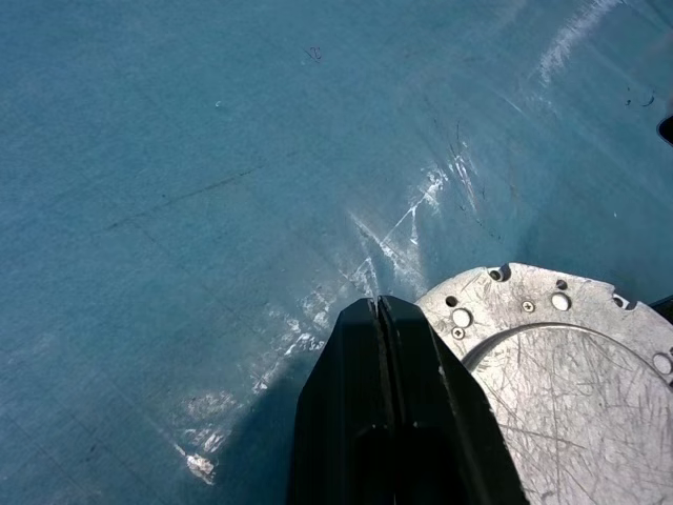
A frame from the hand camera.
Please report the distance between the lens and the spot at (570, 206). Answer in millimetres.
about 196 mm
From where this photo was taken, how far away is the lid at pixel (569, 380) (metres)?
about 0.099 m
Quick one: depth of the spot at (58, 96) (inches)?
about 5.1 in
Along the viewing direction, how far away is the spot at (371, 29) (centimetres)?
about 20.1 cm
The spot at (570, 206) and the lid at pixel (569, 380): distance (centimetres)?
about 12.4 cm
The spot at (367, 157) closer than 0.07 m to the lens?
no
